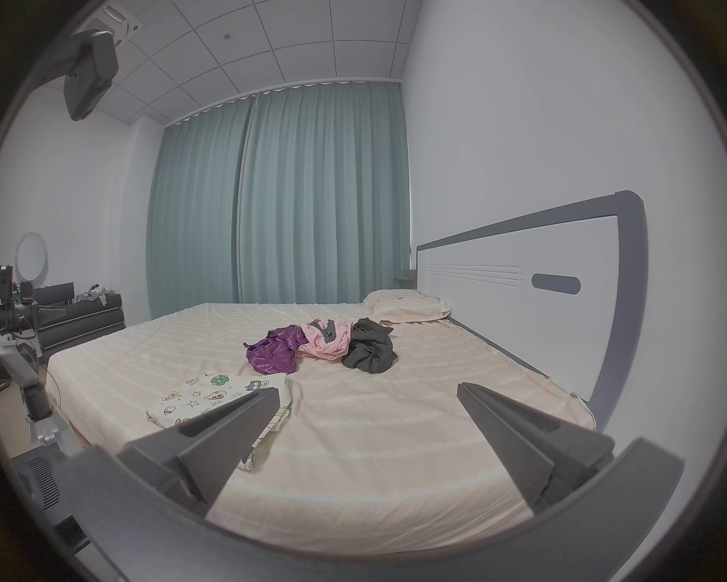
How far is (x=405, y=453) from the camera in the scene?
27.0 centimetres

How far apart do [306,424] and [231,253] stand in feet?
6.50

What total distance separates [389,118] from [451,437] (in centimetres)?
255.4

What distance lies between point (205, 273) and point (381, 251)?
1.90 m

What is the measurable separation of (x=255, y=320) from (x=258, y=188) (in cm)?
142.7

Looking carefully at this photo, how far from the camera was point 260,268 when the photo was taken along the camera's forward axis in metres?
1.80

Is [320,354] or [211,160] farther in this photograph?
[211,160]

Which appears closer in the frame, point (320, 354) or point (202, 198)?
point (320, 354)

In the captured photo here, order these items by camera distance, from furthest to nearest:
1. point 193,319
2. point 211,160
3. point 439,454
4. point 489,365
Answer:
point 211,160 → point 193,319 → point 489,365 → point 439,454

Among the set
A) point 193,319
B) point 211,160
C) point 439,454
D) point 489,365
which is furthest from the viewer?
point 211,160

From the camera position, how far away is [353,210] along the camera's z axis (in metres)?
1.77

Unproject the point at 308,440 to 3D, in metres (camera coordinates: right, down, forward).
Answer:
(-0.097, 0.268, 0.294)

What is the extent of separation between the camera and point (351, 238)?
180.7 cm

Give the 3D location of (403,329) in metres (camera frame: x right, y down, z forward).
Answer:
(0.195, 0.179, 0.918)

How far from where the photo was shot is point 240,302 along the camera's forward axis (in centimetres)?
182.3

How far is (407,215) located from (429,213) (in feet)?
1.78

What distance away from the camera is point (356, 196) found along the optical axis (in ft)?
5.77

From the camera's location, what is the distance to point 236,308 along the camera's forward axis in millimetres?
1385

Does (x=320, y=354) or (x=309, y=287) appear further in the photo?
(x=309, y=287)

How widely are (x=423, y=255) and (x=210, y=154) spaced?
258.9 cm

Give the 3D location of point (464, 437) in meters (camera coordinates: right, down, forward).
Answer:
(0.187, 0.267, 0.284)

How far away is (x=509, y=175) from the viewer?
505mm

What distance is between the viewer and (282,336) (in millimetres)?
624
